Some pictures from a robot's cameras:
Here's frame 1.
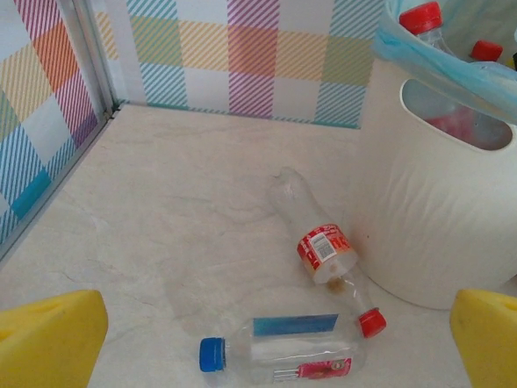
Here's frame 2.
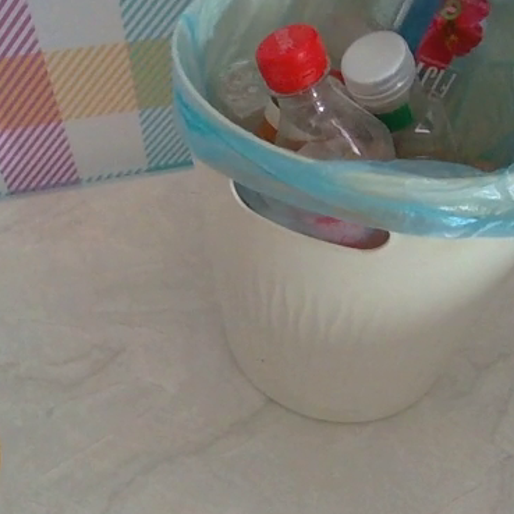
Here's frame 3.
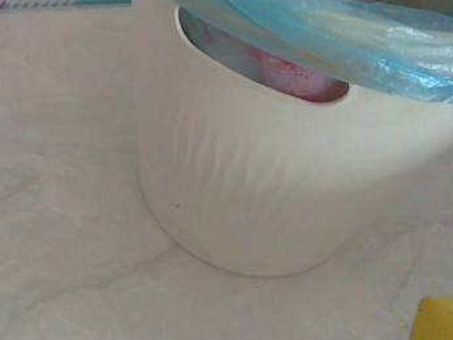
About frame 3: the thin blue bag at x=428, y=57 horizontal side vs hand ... right
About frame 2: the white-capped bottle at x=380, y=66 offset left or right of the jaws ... right by 7.3 cm
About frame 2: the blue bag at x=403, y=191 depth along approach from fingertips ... 15.6 cm
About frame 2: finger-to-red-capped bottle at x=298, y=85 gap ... 18.8 cm
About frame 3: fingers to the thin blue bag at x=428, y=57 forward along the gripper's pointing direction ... 12.4 cm
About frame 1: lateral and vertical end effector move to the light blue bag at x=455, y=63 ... right by 11.9 cm, then up by 4.1 cm
